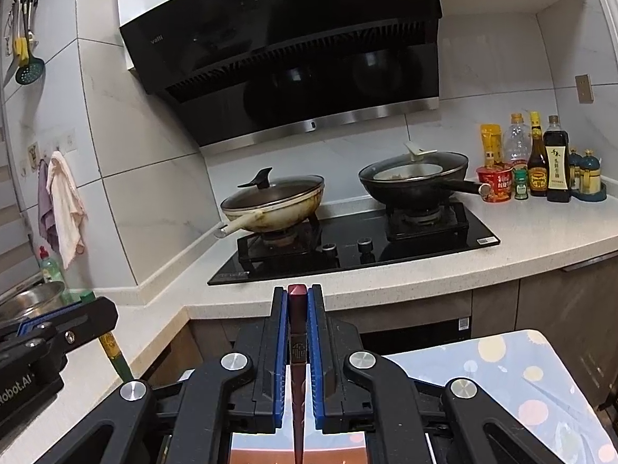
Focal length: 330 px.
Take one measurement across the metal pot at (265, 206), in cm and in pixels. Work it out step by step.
Actual size ≈ 30.1 cm
Opposite edges: (220, 205), (321, 193)
Size in the image = √((321 − 220)² + (205 − 193)²) = 102 px
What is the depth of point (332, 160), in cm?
117.4
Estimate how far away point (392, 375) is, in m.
0.07
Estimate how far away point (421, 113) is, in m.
1.07
